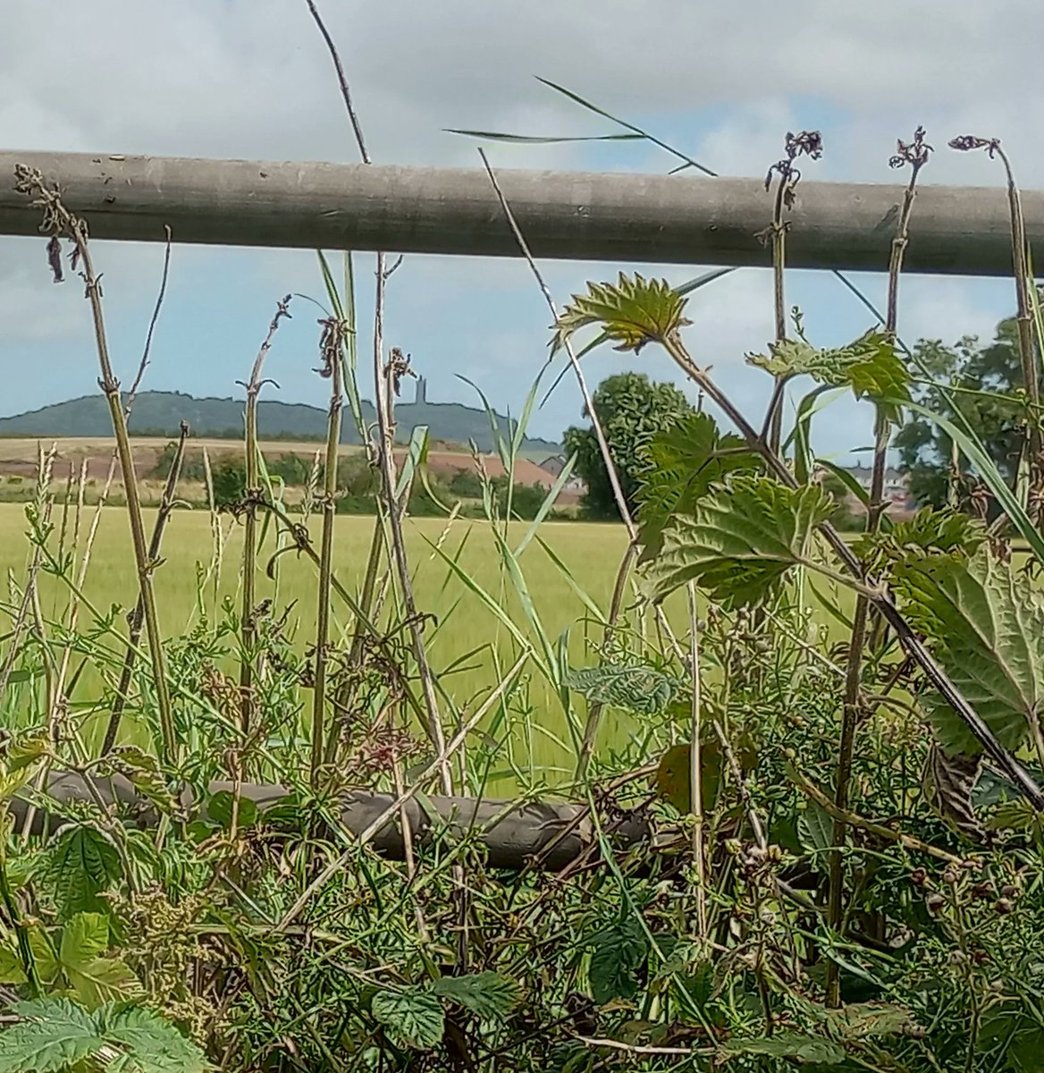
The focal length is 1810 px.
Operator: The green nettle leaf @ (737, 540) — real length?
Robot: Around 3.7 inches long.
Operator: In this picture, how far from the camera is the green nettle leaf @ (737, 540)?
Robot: Its depth is about 32.7 inches.
